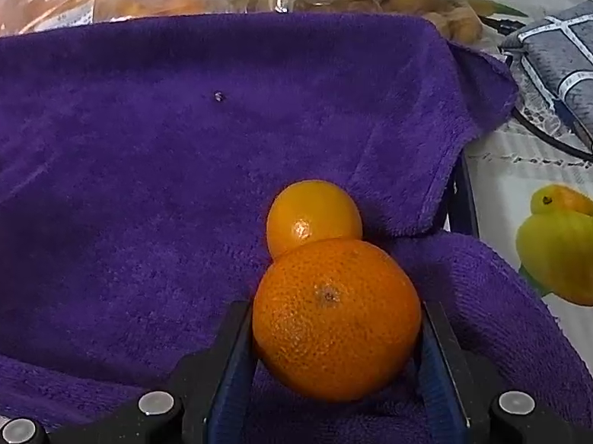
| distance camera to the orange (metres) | 0.098 |
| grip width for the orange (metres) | 0.039 |
